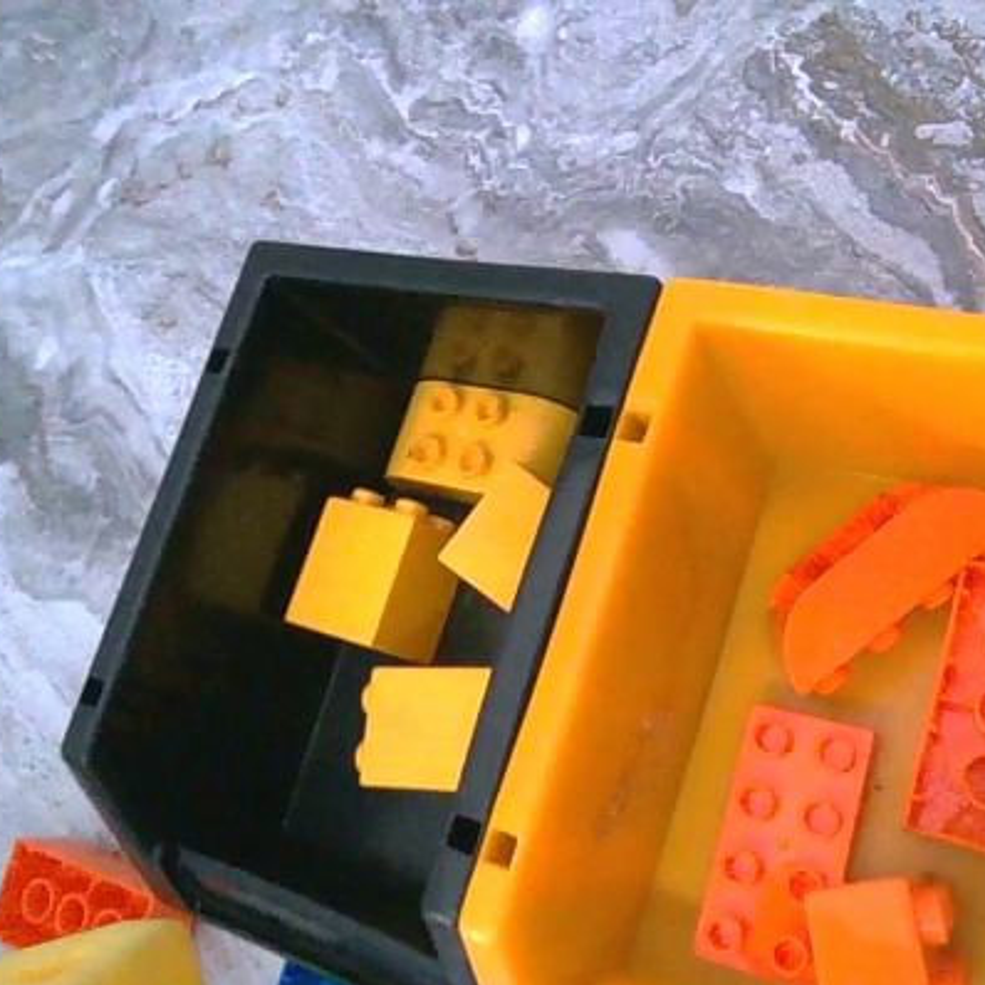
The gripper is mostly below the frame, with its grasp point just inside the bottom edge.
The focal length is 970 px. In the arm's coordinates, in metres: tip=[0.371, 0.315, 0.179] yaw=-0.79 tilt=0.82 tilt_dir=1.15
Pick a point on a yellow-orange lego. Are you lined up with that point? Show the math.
Yellow-orange lego: at (464, 431)
Spot straight below the gripper: (831, 929)
Error right in the picture ≈ -0.105 m
Error up in the picture ≈ 0.137 m
Picture right, in the arm's axes = (cos(yaw), sin(yaw)) = (cos(-0.79), sin(-0.79)) = (0.704, -0.710)
Picture up, in the arm's axes = (-sin(yaw), cos(yaw)) = (0.710, 0.704)
Move = error right × picture right + error up × picture up = -0.105 × (0.704, -0.710) + 0.137 × (0.710, 0.704) = (0.023, 0.171) m
Target = tip + move = (0.371, 0.315) + (0.023, 0.171) = (0.394, 0.486) m
Length of the move = √(0.023² + 0.171²) = 0.173 m
Lined up (within 0.02 m)? 0.173 ≥ 0.02, so no
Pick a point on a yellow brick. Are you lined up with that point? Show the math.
Yellow brick: at (374, 587)
Spot straight below the gripper: (831, 929)
Error right in the picture ≈ -0.126 m
Error up in the picture ≈ 0.089 m
Picture right, in the arm's axes = (cos(yaw), sin(yaw)) = (cos(-0.79), sin(-0.79)) = (0.704, -0.710)
Picture up, in the arm's axes = (-sin(yaw), cos(yaw)) = (0.710, 0.704)
Move = error right × picture right + error up × picture up = -0.126 × (0.704, -0.710) + 0.089 × (0.710, 0.704) = (-0.026, 0.152) m
Target = tip + move = (0.371, 0.315) + (-0.026, 0.152) = (0.345, 0.467) m
Length of the move = √((-0.026)² + 0.152²) = 0.154 m
Lined up (within 0.02 m)? 0.154 ≥ 0.02, so no
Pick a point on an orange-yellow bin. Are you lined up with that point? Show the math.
Orange-yellow bin: at (775, 407)
Spot straight below the gripper: (831, 929)
Error right in the picture ≈ -0.008 m
Error up in the picture ≈ 0.116 m
Picture right, in the arm's axes = (cos(yaw), sin(yaw)) = (cos(-0.79), sin(-0.79)) = (0.704, -0.710)
Picture up, in the arm's axes = (-sin(yaw), cos(yaw)) = (0.710, 0.704)
Move = error right × picture right + error up × picture up = -0.008 × (0.704, -0.710) + 0.116 × (0.710, 0.704) = (0.077, 0.087) m
Target = tip + move = (0.371, 0.315) + (0.077, 0.087) = (0.448, 0.402) m
Length of the move = √(0.077² + 0.087²) = 0.116 m
Lined up (within 0.02 m)? 0.116 ≥ 0.02, so no
